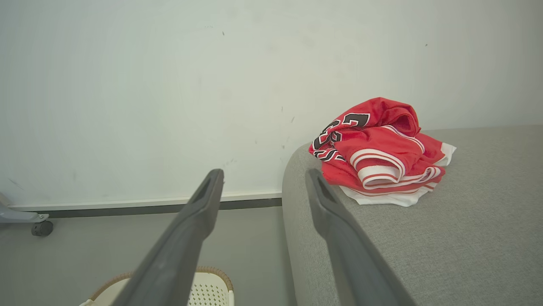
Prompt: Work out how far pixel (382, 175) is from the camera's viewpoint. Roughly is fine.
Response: 27 cm.

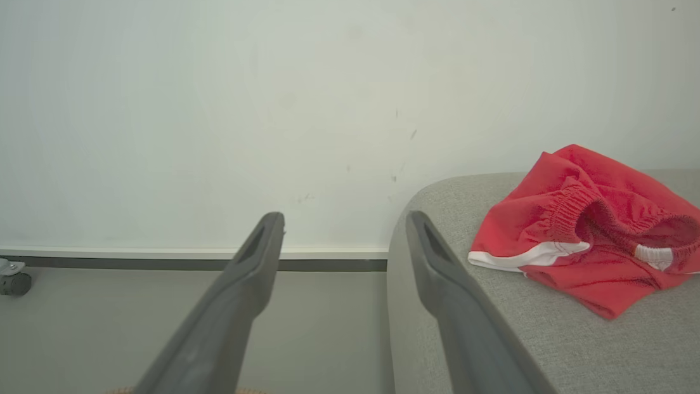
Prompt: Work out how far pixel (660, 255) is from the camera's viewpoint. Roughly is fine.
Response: 22 cm.

